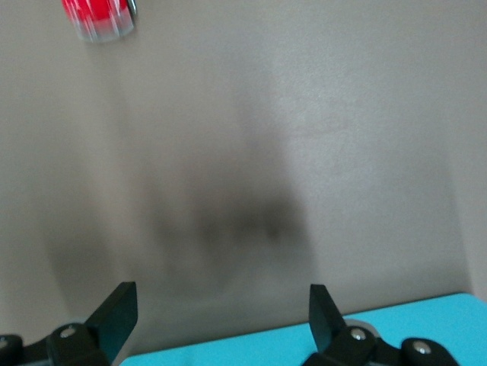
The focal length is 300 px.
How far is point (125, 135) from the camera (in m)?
0.228
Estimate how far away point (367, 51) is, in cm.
20.7
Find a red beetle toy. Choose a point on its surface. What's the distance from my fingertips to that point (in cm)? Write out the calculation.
Where the fingertips would meet: at (226, 291), depth ≈ 16.4 cm
Red beetle toy: at (100, 20), depth ≈ 21.5 cm
Ahead = object depth - fingertip depth = 21.5 - 16.4 = 5.1 cm
Right of the fingertips ≈ -9.6 cm
Down from the fingertips ≈ -18.0 cm
Distance = √(ahead² + right² + down²) = √(5.1² + (-9.6)² + (-18.0)²) = 21.0 cm
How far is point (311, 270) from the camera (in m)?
0.232
